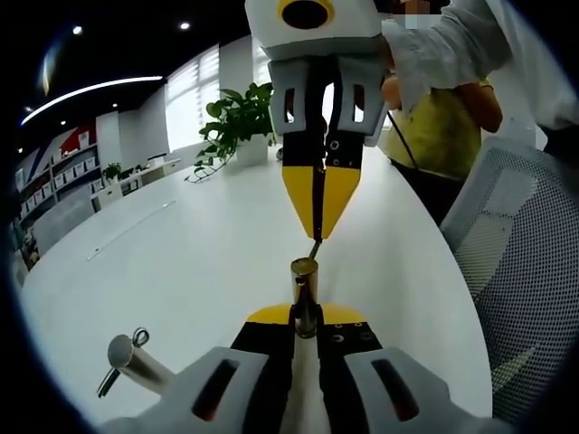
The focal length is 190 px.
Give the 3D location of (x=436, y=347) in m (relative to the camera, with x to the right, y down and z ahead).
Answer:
(0.093, 0.089, 0.086)

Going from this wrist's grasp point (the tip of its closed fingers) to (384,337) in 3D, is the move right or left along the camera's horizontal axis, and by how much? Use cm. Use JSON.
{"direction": "right", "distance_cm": 5.4}

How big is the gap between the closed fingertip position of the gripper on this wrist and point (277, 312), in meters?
0.030

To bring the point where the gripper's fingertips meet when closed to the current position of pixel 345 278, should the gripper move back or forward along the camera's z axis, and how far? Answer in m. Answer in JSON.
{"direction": "forward", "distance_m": 0.050}

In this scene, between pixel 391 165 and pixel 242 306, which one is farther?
pixel 391 165

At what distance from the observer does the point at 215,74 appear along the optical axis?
2.159 m

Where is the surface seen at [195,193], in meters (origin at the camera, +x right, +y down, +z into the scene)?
(-0.297, -0.075, 0.469)

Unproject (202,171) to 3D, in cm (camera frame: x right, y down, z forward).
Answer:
(-44.4, -21.5, 74.2)

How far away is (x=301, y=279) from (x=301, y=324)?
41 millimetres

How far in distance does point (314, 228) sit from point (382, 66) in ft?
0.387

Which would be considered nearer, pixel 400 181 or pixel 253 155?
pixel 400 181

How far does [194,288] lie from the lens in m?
0.159

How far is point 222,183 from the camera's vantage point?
52.0 centimetres

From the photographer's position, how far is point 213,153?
63.0 cm

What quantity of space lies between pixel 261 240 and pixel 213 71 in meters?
3.381

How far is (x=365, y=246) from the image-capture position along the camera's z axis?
8.17 inches

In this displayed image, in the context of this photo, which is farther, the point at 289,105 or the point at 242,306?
the point at 242,306

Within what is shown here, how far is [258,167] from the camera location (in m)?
0.696

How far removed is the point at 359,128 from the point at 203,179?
0.674 metres

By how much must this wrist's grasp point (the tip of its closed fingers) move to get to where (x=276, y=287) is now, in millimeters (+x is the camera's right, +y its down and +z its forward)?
(-27, 2, 46)

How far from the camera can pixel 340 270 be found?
0.176 meters

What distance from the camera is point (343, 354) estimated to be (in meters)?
0.058

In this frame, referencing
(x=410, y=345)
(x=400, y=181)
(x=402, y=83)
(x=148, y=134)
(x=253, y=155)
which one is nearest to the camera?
(x=410, y=345)

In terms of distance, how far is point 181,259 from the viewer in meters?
0.201

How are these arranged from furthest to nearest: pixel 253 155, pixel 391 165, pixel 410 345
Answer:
1. pixel 253 155
2. pixel 391 165
3. pixel 410 345

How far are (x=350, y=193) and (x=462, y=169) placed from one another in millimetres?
581

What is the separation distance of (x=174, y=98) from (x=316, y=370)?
14.264 ft
